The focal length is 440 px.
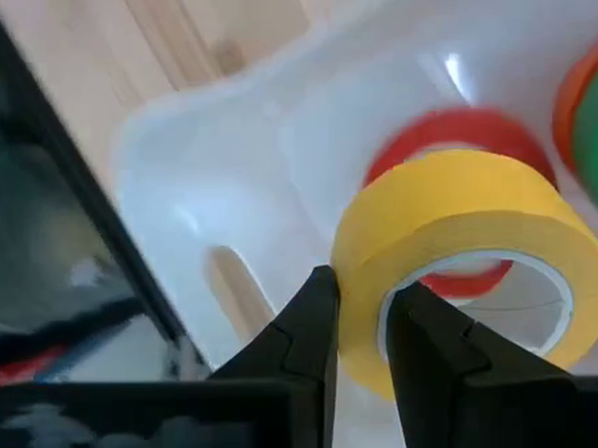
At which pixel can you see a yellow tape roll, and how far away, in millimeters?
(477, 246), 87 millimeters

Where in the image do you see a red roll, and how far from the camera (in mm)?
(436,131), 154 mm

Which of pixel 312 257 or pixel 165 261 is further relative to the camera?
pixel 165 261

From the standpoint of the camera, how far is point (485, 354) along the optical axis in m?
0.064

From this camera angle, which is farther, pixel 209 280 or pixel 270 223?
pixel 209 280

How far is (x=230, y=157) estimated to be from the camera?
196 mm

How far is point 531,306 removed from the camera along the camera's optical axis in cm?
10.9

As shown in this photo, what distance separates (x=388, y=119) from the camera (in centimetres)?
16.1

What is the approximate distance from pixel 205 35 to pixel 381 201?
0.129 m

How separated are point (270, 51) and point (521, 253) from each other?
12.7cm

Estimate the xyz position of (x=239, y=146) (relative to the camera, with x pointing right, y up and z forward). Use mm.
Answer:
(-25, 34, 191)

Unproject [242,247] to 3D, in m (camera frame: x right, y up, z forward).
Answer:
(-0.026, -0.011, 0.211)

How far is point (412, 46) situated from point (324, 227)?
7.9 cm

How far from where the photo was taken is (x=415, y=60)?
151 mm

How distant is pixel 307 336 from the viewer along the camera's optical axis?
0.071 meters

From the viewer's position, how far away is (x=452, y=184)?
0.300ft

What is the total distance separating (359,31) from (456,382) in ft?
0.430

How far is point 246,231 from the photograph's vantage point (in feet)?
0.676
